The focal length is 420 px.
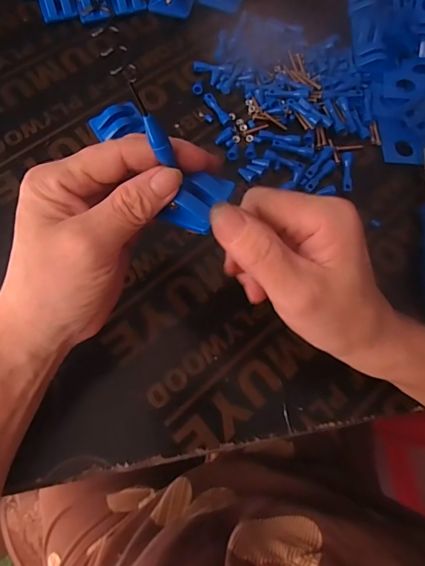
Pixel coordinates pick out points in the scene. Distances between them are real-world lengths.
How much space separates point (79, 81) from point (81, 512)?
438mm

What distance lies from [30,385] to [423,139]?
1.214 ft

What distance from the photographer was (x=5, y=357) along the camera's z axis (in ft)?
0.68

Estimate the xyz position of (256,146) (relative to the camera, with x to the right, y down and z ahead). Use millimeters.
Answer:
(39, -124, 360)

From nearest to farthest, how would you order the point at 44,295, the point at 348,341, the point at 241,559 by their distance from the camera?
1. the point at 44,295
2. the point at 348,341
3. the point at 241,559

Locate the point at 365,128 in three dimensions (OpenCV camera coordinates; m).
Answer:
(0.141, -0.145, 0.375)

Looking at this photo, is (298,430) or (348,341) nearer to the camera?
(348,341)

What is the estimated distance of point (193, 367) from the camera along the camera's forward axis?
310 millimetres

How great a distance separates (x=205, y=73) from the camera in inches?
15.03

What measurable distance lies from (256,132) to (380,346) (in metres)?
0.22

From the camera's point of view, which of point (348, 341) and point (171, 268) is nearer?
point (348, 341)

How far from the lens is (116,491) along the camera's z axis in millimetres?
497

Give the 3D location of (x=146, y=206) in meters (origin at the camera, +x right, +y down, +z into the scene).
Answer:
(-0.032, -0.039, 0.200)

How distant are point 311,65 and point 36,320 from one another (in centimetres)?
34.9

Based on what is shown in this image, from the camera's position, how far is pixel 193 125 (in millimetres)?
366

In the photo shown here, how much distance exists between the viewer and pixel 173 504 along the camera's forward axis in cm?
43.0

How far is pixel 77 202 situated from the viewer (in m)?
0.20

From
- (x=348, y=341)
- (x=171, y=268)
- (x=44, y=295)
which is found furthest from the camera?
(x=171, y=268)

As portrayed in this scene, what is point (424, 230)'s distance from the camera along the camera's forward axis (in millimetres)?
345

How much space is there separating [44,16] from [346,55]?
30.5cm

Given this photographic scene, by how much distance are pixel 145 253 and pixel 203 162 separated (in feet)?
0.45

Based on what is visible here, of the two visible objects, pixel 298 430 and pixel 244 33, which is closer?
pixel 298 430

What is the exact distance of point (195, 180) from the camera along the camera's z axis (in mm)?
215
